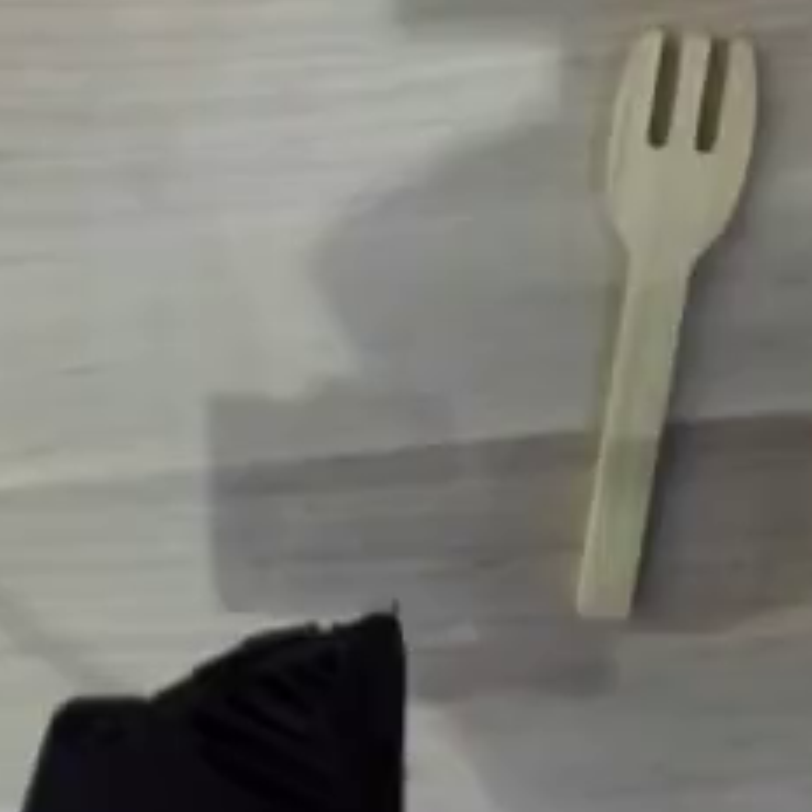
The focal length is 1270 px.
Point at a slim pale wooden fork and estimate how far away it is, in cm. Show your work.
Pixel: (684, 120)
Edge pixels: (608, 617), (697, 35)
Size in the image = √((697 - 608)² + (617 - 35)²) = 589 px
True size ≈ 11.3 cm
Distance from the camera = focal length × true size / size in the image = 1270 × 11.3 / 589 = 24.4 cm
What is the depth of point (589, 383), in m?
0.253
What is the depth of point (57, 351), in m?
0.257
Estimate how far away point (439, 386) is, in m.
0.255
